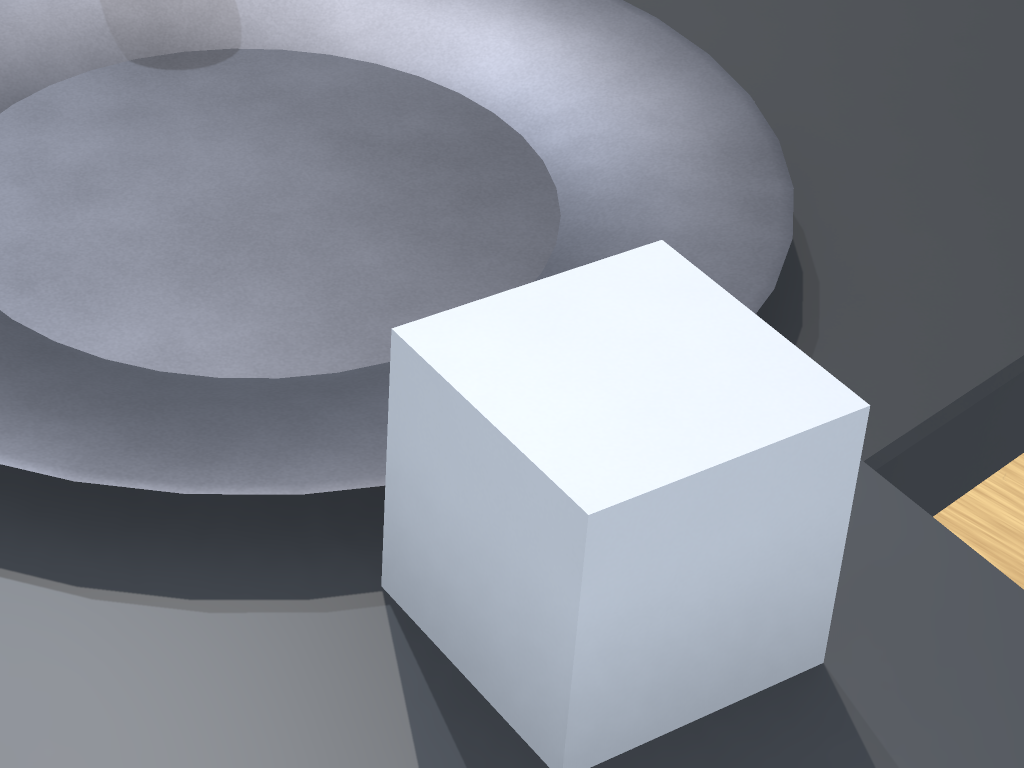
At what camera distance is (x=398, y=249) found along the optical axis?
0.529m

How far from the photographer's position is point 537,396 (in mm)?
400

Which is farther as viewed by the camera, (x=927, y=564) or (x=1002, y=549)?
(x=1002, y=549)

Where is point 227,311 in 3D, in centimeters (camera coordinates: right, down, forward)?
(-5.8, -1.5, 50.6)

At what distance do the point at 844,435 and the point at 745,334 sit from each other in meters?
0.026

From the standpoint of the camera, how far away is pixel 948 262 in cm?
54.6

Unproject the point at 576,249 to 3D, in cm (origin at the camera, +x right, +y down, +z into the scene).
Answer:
(1.4, -2.9, 53.0)

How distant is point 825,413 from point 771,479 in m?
0.014

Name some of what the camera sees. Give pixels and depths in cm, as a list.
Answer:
- cube (616, 500): 38.0 cm

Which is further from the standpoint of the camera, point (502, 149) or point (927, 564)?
point (502, 149)

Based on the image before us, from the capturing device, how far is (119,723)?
1.359ft

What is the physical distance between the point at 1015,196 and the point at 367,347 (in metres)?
0.166

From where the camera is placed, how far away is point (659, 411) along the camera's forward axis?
15.71 inches

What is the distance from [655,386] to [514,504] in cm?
3.1

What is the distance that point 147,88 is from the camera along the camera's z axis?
1.896 ft

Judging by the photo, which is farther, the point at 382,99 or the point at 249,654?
the point at 382,99

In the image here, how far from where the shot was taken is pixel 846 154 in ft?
1.908

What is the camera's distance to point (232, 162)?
55.4cm
